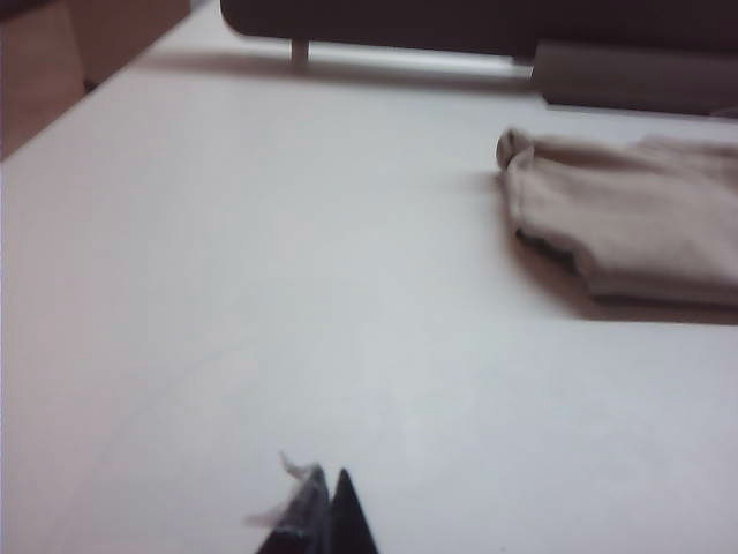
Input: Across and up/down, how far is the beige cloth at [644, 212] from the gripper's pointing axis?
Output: right 0.186 m, down 0.055 m
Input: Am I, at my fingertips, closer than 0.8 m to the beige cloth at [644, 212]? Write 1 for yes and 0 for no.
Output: 1
